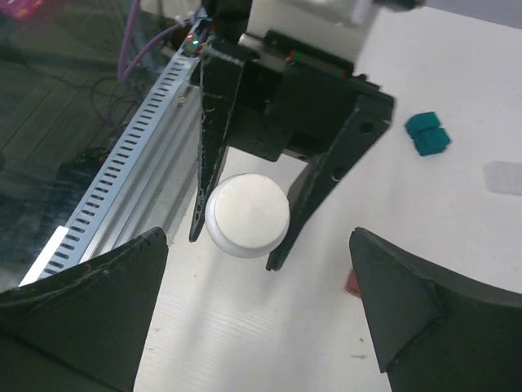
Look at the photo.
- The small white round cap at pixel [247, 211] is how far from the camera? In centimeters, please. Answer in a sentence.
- In this image, the depth of the small white round cap at pixel [247, 211] is roughly 16.3 cm.
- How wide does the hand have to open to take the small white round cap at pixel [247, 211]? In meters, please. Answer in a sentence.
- The width across the small white round cap at pixel [247, 211] works out to 0.043 m.
